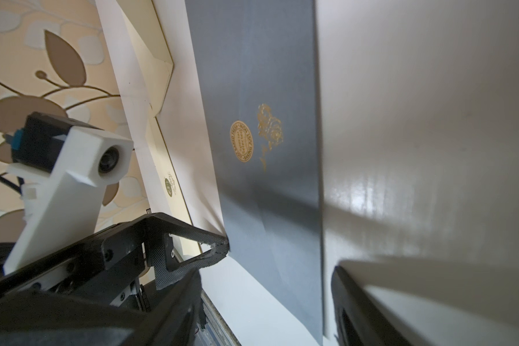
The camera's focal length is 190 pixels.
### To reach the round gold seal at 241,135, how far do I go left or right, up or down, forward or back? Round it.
Should be 2 centimetres left, 5 centimetres up and 6 centimetres forward.

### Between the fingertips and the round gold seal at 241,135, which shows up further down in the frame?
The fingertips are further down in the frame.

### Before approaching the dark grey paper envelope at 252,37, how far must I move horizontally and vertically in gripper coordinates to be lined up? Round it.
To line the gripper up with the dark grey paper envelope at 252,37 in its own frame, it should move 1 centimetre left and 10 centimetres up.

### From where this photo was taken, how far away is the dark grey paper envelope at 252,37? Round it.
The depth is 10 centimetres.

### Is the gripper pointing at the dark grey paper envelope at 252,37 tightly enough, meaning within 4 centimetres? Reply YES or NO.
NO

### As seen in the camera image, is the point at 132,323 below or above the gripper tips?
In the camera image, the point at 132,323 is below the gripper tips.

